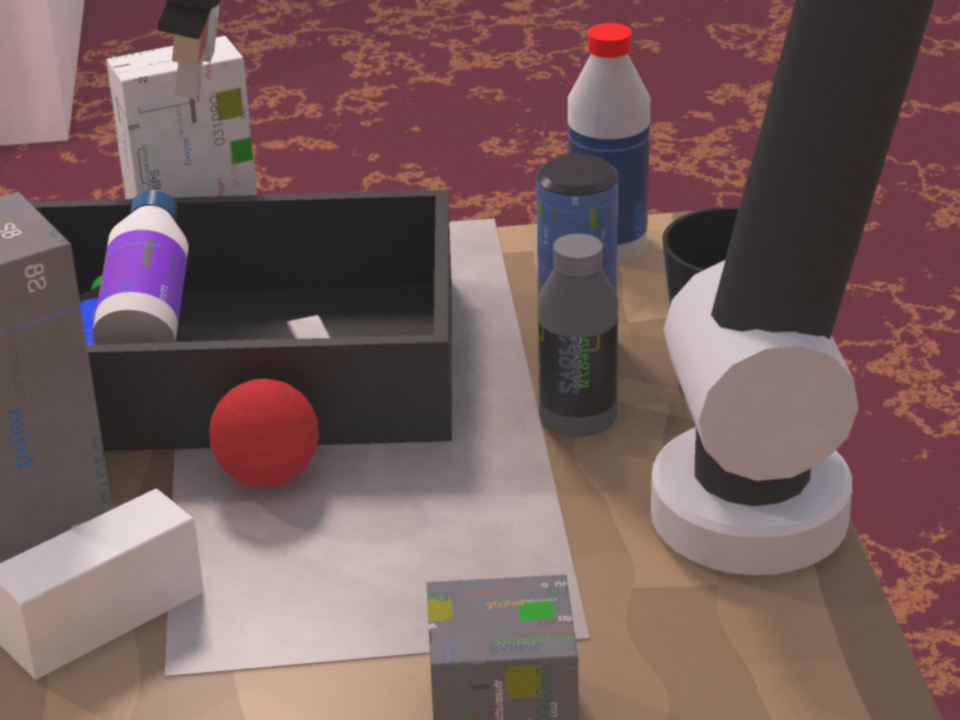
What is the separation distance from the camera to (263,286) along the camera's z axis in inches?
56.35

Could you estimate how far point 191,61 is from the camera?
3.146 ft

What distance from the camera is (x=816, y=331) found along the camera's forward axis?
1095mm

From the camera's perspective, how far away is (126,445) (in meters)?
1.272

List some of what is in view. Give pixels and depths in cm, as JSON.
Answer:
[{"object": "bottle", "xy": [577, 341], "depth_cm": 123.4}]

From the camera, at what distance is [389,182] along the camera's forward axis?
3.033m

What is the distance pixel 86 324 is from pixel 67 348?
0.567ft

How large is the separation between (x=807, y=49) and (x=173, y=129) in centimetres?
53.0

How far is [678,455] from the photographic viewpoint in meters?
1.196

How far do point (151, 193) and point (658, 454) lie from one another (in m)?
0.388

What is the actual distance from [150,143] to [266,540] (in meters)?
0.338

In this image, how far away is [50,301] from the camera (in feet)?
3.650

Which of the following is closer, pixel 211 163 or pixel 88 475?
pixel 88 475

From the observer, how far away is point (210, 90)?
1.384 m

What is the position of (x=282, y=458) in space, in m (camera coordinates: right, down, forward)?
(-0.119, 0.059, 1.200)

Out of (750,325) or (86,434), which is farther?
(86,434)

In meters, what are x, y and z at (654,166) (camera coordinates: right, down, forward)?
(0.266, -0.296, 3.054)

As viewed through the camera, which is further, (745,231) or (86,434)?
(86,434)
